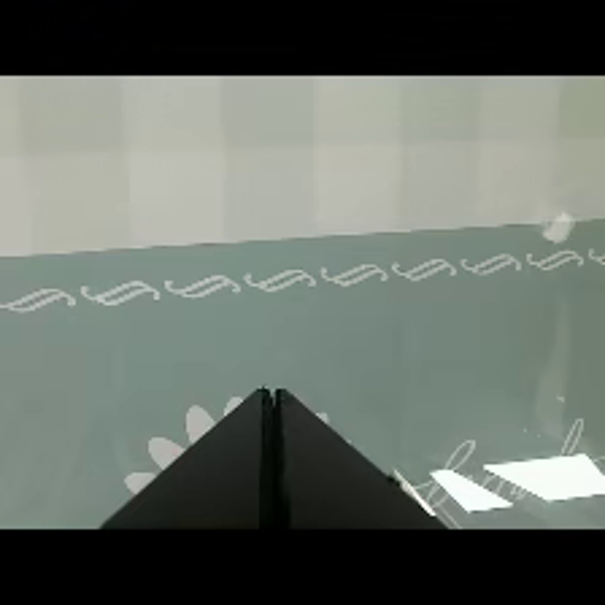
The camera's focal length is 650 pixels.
**In this photo, does the spot at x=36, y=363 lie less than 5 inches from the point the shot was taken from?**
No

**In this photo, does the spot at x=144, y=387 lie less than 20 inches from the point the shot was taken from?**
Yes

**In this photo, does the spot at x=198, y=411 lie less than 28 inches from the point the shot was taken from?**
Yes

**In this photo, does the spot at x=430, y=349 lie less than 8 inches from the point the shot was taken from?**
No

